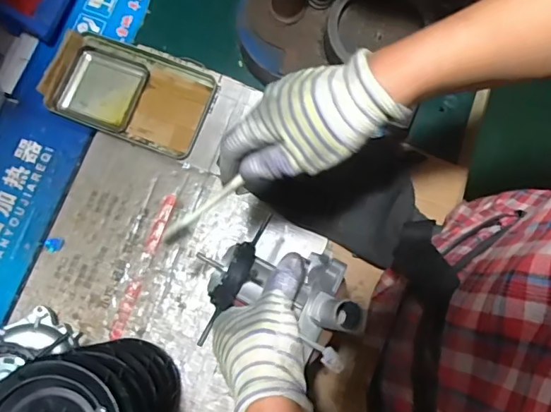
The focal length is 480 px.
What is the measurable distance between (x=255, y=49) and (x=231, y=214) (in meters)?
0.206

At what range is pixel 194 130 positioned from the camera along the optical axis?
61.2cm

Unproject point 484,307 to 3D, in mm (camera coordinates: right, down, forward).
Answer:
(95, 46, 221)

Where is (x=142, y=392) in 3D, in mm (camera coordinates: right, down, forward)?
(-108, 152, 394)

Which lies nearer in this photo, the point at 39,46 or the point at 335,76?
the point at 335,76

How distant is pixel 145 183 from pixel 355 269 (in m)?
0.278

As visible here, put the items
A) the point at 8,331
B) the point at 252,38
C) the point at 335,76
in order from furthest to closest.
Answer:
1. the point at 252,38
2. the point at 8,331
3. the point at 335,76

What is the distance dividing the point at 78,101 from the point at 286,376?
1.494 feet

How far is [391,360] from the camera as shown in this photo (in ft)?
1.157

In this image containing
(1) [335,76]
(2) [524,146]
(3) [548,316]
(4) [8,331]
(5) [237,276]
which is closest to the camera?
(3) [548,316]

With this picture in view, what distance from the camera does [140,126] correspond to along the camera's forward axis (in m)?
0.610

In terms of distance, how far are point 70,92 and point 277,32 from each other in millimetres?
274

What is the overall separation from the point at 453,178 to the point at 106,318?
1.496 ft

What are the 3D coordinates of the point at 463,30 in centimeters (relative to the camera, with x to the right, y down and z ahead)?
(12.0, -11.2, 30.9)

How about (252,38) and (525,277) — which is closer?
(525,277)

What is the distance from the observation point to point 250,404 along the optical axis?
0.337 meters

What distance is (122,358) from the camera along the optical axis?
0.413 m

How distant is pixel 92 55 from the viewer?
628 millimetres

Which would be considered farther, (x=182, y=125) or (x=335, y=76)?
(x=182, y=125)

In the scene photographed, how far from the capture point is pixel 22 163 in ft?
1.980

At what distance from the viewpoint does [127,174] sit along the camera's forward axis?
1.986 ft

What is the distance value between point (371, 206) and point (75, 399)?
1.128 ft

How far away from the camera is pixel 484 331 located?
0.218 m
